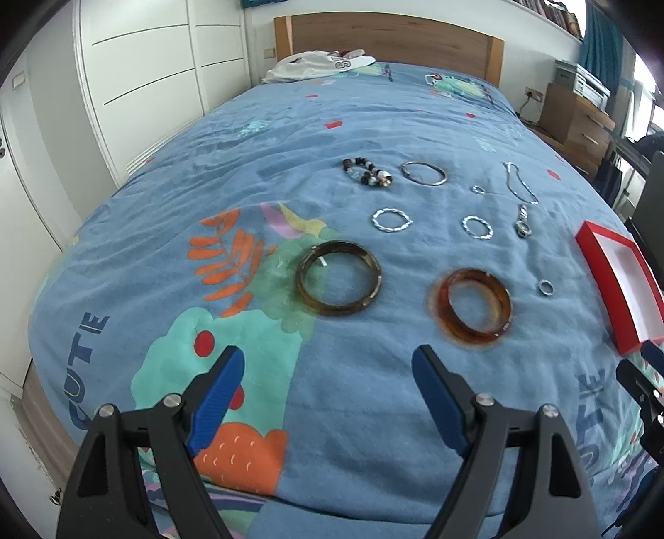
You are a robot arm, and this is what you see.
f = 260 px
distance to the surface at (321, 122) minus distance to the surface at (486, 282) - 248 millimetres.
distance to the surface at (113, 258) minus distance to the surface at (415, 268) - 40 millimetres.
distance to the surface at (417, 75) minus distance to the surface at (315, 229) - 710 millimetres.
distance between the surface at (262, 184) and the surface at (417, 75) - 1289 millimetres.
